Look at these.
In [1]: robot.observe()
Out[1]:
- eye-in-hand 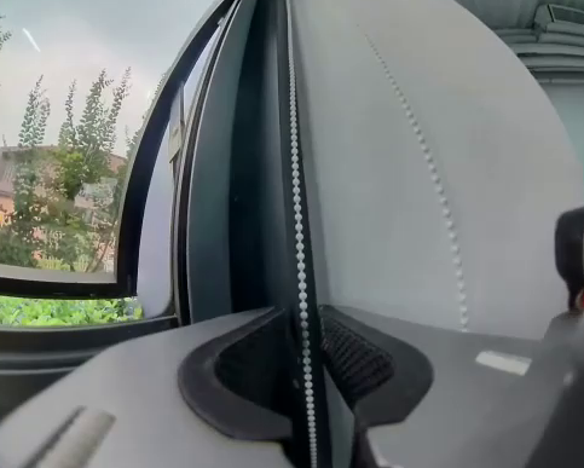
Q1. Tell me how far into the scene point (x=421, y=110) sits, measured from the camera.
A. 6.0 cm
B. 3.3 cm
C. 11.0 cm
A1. C.

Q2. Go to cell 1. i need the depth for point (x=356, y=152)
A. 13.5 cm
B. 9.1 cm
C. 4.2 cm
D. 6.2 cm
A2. A.

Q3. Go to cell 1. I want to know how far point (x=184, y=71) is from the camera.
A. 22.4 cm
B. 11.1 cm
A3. A.

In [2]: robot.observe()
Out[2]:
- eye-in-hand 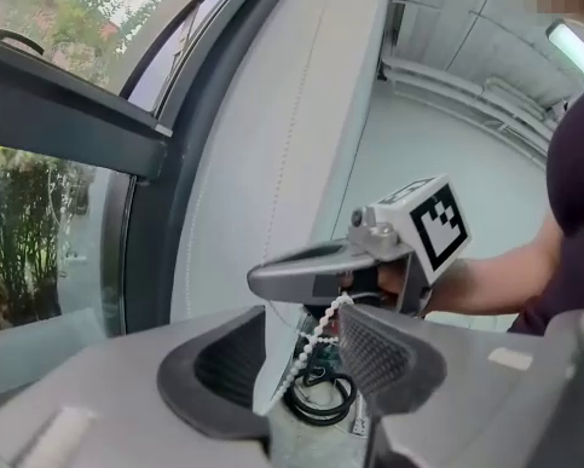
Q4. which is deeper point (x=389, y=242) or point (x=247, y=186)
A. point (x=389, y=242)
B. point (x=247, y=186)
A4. B.

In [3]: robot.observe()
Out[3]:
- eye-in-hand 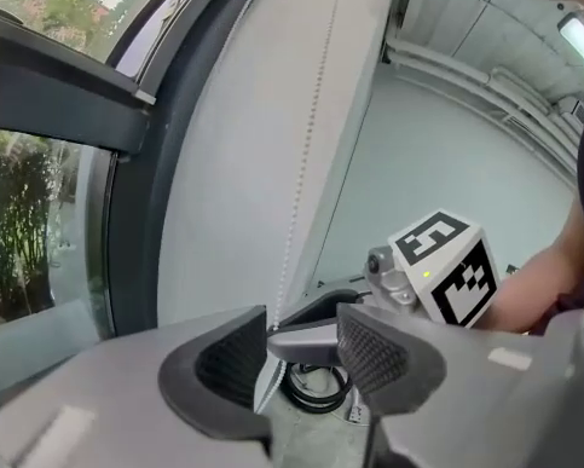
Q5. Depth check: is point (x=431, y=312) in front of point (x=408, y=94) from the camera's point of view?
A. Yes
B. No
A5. A.

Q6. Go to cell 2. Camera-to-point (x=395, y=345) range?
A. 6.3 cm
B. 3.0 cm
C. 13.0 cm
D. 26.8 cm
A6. A.

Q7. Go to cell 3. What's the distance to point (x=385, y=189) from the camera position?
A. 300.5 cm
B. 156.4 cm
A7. B.

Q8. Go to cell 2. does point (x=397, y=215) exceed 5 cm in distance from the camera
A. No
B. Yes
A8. B.

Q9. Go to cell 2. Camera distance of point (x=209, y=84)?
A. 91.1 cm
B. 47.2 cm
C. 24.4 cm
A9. C.

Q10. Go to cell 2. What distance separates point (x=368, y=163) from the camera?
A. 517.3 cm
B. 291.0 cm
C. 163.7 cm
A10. C.

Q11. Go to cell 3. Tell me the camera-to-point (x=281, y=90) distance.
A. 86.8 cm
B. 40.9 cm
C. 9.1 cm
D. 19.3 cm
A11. D.

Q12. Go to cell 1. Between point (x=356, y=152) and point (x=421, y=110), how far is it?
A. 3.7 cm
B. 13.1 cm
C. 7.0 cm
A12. C.

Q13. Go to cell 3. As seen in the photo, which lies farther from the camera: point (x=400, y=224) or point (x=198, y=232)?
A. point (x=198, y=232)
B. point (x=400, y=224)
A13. B.

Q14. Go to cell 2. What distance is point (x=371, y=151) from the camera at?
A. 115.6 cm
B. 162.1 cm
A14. B.

